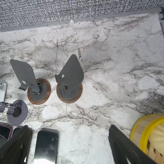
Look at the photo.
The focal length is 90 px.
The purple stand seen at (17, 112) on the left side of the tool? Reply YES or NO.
YES

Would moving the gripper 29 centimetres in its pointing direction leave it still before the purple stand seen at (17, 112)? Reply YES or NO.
NO

